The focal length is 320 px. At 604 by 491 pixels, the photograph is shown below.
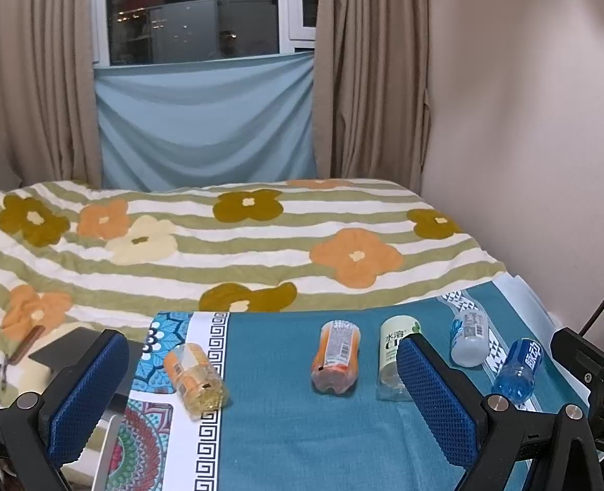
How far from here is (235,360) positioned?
0.430 m

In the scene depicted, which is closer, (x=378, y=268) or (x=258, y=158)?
(x=378, y=268)

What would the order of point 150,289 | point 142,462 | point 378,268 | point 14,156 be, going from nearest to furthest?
point 142,462
point 150,289
point 378,268
point 14,156

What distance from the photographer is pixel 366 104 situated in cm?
143.3

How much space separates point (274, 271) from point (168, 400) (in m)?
0.566

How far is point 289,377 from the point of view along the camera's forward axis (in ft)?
1.351

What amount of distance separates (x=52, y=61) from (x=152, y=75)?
19.77 inches

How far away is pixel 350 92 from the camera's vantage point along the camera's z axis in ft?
4.490

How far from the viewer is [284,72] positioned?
54.62 inches

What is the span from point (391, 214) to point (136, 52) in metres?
1.381

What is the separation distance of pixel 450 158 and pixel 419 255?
2.038ft

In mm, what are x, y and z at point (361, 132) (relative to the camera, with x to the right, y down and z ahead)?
(296, -548, 1476)

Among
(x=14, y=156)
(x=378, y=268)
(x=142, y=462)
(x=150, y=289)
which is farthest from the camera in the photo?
(x=14, y=156)

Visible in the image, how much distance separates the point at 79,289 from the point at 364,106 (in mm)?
1405

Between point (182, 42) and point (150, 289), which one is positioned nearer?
point (150, 289)

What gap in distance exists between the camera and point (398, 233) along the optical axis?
108.6 centimetres

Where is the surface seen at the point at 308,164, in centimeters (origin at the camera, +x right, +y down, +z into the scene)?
(4.0, -43.0, 167.1)

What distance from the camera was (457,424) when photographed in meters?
0.071

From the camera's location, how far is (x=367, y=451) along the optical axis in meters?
0.318

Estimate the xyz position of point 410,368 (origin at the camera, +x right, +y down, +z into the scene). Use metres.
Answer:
(0.040, 0.044, 0.106)

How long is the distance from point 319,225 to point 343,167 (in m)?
0.608

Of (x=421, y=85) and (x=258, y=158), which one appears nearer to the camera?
(x=421, y=85)

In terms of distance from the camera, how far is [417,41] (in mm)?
1247
